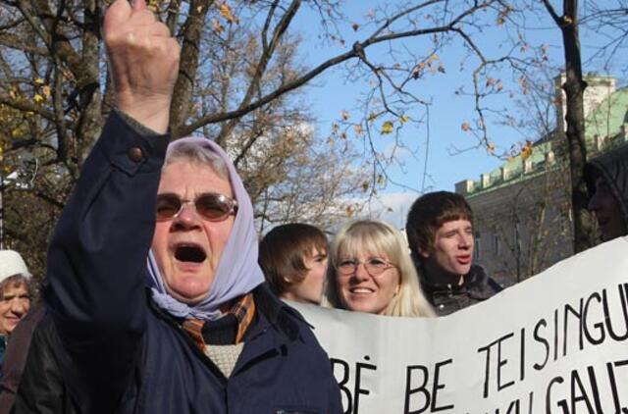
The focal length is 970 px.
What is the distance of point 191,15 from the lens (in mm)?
9289

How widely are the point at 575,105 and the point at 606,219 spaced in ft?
11.5

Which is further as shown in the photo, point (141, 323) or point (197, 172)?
point (197, 172)

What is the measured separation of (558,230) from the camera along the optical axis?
3136 centimetres

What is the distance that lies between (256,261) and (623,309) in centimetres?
191

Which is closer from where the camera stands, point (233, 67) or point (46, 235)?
point (233, 67)

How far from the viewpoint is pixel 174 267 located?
2.09 metres

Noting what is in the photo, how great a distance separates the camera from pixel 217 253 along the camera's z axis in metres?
2.14

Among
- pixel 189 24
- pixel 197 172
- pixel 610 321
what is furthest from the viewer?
pixel 189 24

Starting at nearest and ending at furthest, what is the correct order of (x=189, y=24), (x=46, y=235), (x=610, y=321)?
(x=610, y=321), (x=189, y=24), (x=46, y=235)

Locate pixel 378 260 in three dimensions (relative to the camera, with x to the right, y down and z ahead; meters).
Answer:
(0.26, 0.22, 3.92)

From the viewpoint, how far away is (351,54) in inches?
392

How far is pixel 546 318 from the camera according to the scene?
3.67 m

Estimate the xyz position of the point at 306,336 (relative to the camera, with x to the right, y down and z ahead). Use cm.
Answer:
(-2, 30, 225)

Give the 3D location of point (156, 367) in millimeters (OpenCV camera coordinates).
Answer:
(-299, 305, 1842)

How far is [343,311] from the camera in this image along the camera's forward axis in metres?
3.83

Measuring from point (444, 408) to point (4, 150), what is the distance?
9271 mm

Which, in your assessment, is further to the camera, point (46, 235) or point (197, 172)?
point (46, 235)

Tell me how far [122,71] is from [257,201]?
874 inches

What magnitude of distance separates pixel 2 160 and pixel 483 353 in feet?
31.7

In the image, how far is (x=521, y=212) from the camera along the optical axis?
31594 mm

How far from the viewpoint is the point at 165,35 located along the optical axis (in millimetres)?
1528

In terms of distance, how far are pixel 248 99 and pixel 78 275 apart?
29.0ft
